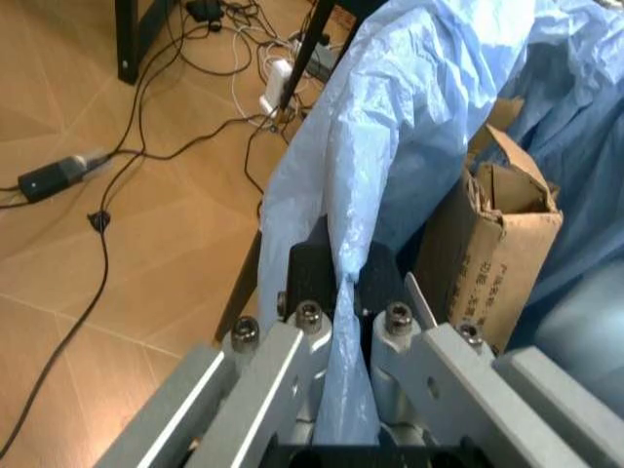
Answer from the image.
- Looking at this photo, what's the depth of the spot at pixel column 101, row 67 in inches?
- 42.6 inches.
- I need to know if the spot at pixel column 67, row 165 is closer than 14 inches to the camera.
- No.
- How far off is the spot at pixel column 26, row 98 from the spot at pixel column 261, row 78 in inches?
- 32.3 inches.
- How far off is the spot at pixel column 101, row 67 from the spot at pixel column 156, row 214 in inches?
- 19.9 inches.
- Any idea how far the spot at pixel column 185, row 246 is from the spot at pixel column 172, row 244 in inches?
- 1.4 inches.
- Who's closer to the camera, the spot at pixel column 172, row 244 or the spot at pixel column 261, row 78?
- The spot at pixel column 172, row 244.
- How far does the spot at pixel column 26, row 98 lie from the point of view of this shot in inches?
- 36.3 inches.
